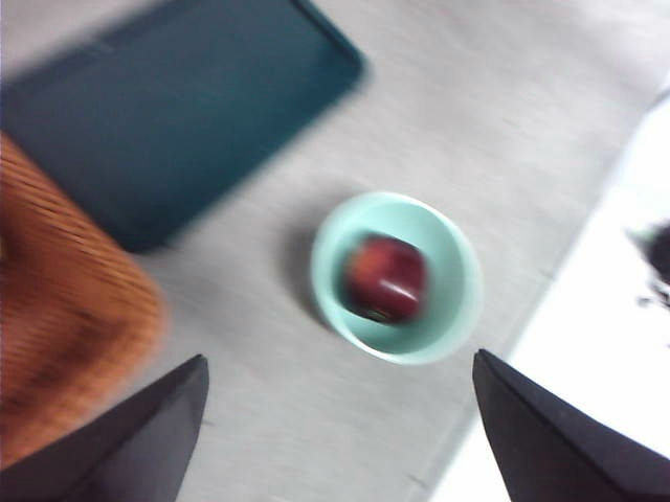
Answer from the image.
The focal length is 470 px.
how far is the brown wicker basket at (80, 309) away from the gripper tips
About 9.3 in straight-line.

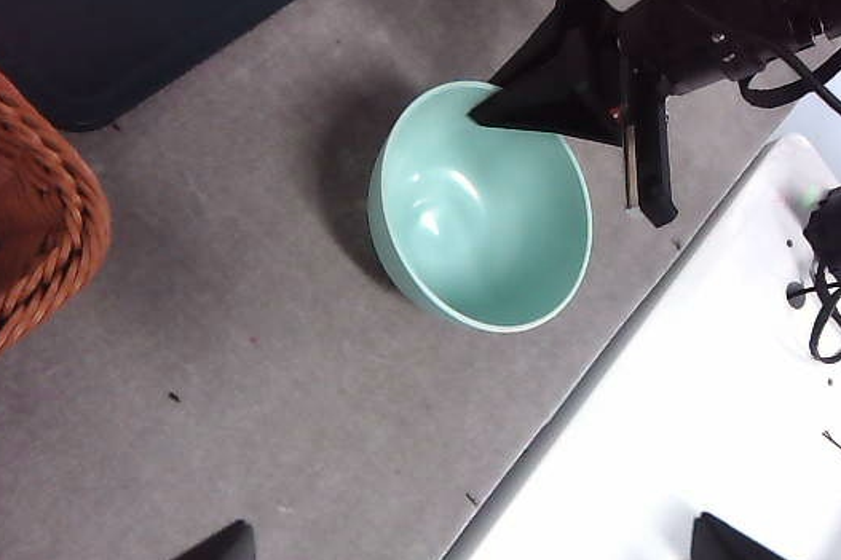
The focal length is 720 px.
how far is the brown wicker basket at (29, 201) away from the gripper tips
About 9.1 in straight-line.

